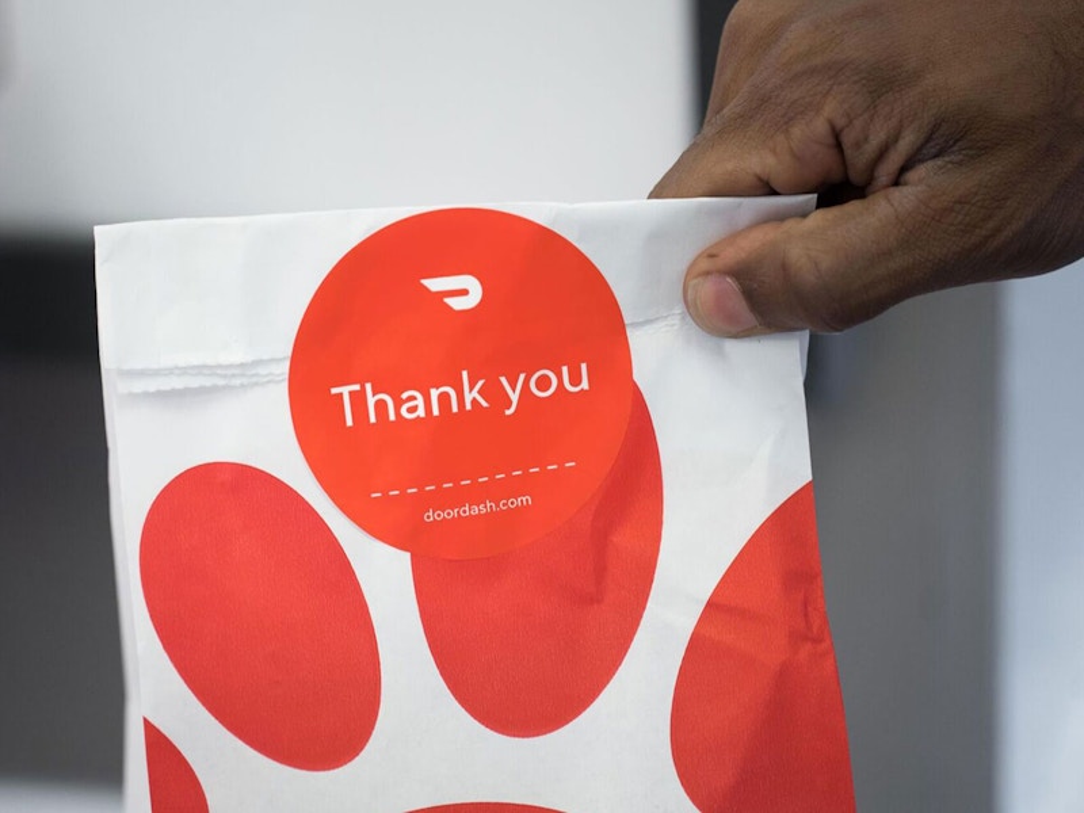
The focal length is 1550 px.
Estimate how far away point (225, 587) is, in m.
0.334
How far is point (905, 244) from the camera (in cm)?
35.5
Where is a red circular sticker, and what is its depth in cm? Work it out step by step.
Position in the image: (462, 382)
Edge pixels: (392, 542), (530, 222)
Span in the image = √((530 − 392)² + (542 − 222)²) = 348 px
Real span ≈ 7.6 cm
Depth = focal length × real span ÷ span in the image = 1550 × 7.6 ÷ 348 = 33.9 cm
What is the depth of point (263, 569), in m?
0.335
